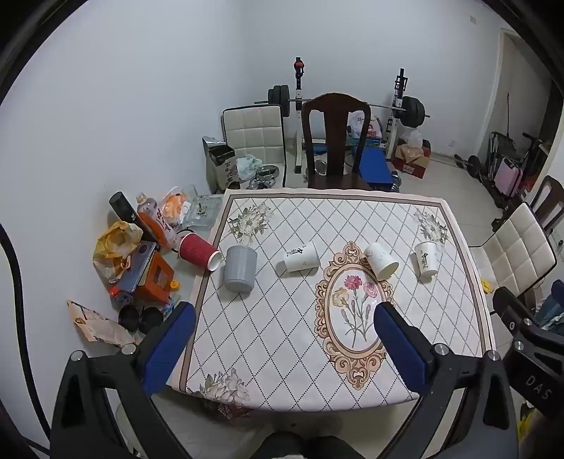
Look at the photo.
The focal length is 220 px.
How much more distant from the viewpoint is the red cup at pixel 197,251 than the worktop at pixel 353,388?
18.2 centimeters.
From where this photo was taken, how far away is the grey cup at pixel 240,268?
51.8 centimeters.
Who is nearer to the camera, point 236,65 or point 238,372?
Point 238,372.
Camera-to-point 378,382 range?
38.4 centimeters.
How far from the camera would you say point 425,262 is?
51.3 centimeters.
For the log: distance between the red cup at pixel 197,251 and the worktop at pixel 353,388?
52.7 centimeters.
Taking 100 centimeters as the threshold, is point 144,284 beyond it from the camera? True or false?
False.
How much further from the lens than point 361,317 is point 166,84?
14.8 centimeters.
